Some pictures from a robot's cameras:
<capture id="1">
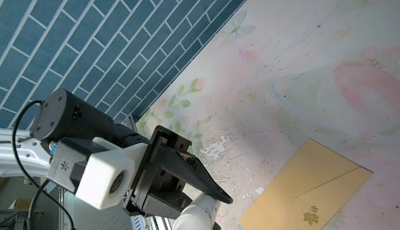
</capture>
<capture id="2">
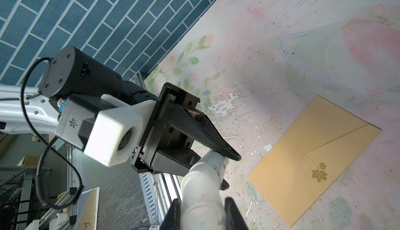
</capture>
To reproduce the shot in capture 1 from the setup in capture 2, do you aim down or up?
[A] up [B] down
A
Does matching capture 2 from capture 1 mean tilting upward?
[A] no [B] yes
A
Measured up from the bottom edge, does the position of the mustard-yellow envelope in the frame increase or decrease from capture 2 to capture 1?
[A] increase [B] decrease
B
